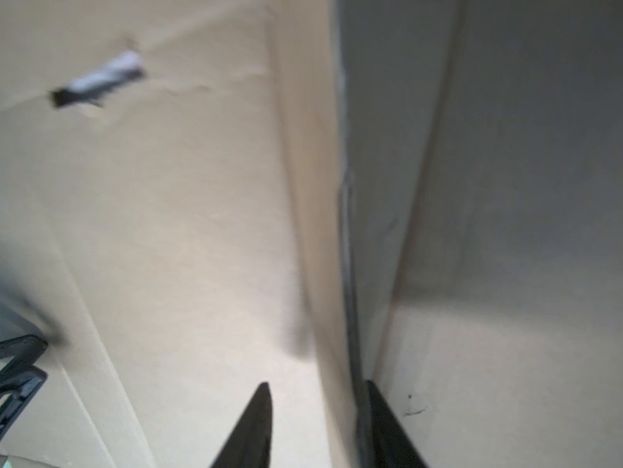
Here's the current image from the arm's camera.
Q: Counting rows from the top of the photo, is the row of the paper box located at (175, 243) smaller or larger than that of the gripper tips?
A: Smaller.
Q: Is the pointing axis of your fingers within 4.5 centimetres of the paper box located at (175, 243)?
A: Nope.
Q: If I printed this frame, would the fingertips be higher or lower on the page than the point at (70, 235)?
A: Lower.
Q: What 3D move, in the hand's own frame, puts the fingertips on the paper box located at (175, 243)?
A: 6.5 centimetres to the left / 3.0 centimetres up / 5.4 centimetres forward.
